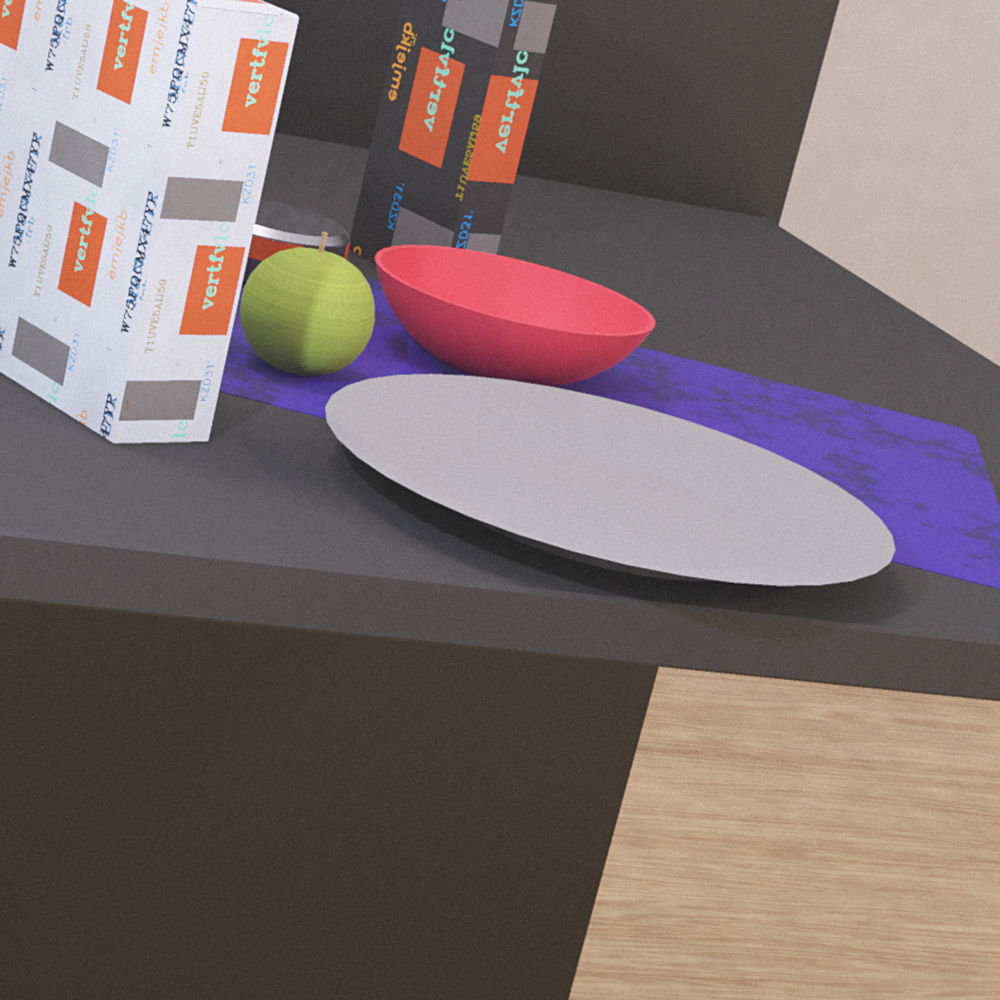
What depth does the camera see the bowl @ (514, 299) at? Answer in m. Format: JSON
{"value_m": 1.5}

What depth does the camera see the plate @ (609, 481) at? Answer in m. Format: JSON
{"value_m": 1.3}

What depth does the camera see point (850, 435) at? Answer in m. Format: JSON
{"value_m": 1.5}

